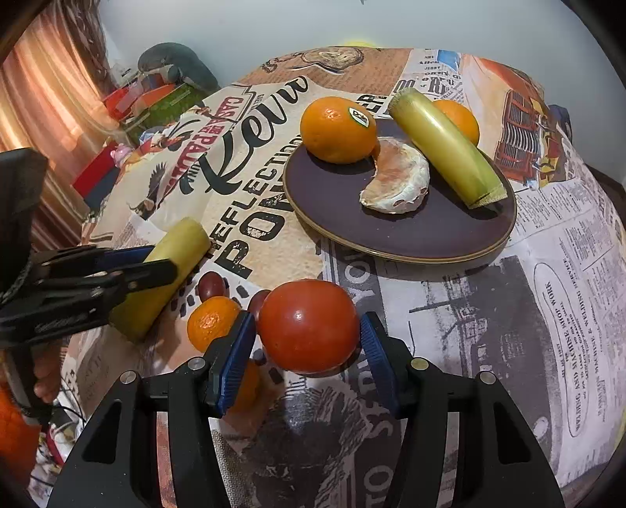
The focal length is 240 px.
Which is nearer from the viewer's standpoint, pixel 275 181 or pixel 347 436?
pixel 347 436

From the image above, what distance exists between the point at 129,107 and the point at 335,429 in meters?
1.693

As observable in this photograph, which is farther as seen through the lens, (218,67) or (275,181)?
(218,67)

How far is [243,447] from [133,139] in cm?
174.8

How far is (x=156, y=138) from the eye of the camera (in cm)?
30.2

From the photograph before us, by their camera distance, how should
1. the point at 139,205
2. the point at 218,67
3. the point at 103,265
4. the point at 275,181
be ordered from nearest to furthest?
the point at 103,265, the point at 275,181, the point at 139,205, the point at 218,67

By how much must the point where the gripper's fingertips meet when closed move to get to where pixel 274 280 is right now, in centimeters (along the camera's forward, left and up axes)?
(3.1, 2.2, 2.2)

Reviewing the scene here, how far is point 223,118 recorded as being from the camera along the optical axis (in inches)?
13.20

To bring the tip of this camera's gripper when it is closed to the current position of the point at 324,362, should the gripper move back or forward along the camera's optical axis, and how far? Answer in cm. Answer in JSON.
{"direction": "back", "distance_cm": 3.0}

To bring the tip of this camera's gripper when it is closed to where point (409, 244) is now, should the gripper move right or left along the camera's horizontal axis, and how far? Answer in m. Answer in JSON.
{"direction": "right", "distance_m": 0.061}

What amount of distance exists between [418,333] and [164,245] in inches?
7.28

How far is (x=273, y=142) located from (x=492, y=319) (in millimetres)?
281

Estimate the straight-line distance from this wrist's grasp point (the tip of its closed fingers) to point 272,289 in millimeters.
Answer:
40

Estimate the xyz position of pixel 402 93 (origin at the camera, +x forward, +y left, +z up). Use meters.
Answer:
(0.146, -0.075, 0.130)

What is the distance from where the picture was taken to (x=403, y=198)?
0.475 ft

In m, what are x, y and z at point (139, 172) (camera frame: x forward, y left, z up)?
(0.281, 0.247, 0.128)

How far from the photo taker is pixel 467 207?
14.6 cm

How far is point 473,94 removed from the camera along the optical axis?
22.6cm

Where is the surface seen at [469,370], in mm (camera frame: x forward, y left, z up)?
(99, -89, -61)

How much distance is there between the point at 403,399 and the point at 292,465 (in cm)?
7.6

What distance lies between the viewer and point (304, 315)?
3.92 inches

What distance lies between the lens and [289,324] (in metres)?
0.100

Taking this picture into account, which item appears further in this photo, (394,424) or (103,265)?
(103,265)

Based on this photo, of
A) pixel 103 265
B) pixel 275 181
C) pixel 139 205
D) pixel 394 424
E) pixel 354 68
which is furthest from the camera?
pixel 354 68

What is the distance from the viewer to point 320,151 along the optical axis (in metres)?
0.186

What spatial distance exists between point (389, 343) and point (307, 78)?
16.23 inches

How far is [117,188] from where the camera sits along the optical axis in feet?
0.961
